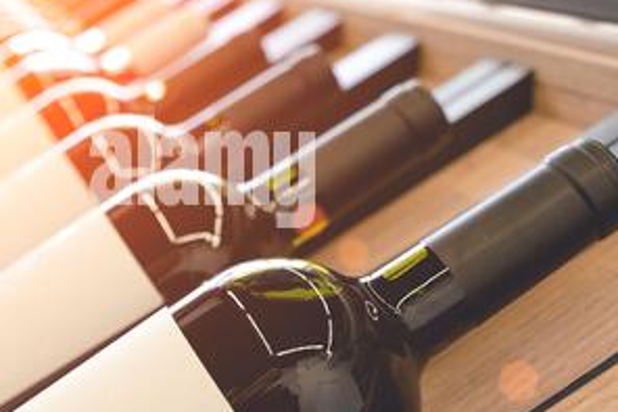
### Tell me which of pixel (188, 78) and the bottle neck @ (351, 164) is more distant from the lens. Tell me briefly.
Comparing the bottle neck @ (351, 164) and pixel (188, 78), the more distant object is pixel (188, 78).

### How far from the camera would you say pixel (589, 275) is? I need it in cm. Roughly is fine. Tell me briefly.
Relative to the camera, pixel (589, 275) sits at a depth of 46 centimetres.

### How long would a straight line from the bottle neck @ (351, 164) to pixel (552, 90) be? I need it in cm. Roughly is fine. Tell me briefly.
The bottle neck @ (351, 164) and pixel (552, 90) sit about 9 centimetres from each other.

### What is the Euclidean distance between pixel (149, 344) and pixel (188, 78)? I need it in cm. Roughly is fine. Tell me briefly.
In the real scene, pixel (149, 344) and pixel (188, 78) are separated by 25 centimetres, point to point.

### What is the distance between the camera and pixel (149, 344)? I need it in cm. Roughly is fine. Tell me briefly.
Pixel (149, 344) is at a depth of 40 centimetres.

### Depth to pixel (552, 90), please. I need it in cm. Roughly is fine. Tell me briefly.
Measured from the camera, pixel (552, 90) is 54 centimetres away.

